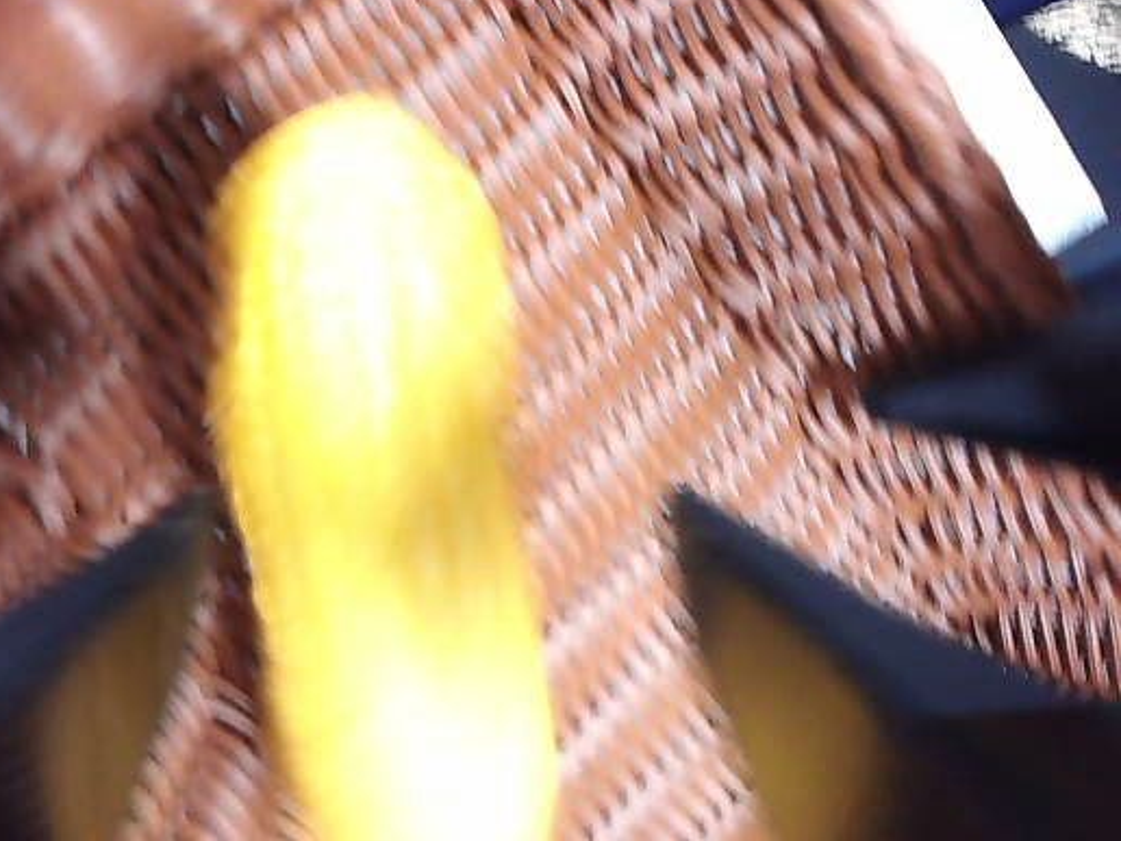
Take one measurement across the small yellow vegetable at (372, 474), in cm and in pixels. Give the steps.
Real size ≈ 5.4 cm
Endpoints: (226, 489), (507, 461)
Apparent size = √((507 − 226)² + (489 − 461)²) = 282 px
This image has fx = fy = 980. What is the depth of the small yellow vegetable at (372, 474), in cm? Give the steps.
Depth = focal length × real size / apparent size = 980 × 5.4 / 282 = 18.8 cm
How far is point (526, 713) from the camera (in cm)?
18.7
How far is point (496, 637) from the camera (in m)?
0.185
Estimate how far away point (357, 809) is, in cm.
17.7
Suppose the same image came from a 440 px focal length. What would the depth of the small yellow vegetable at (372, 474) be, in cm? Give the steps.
Depth = focal length × real size / apparent size = 440 × 5.4 / 282 = 8.4 cm
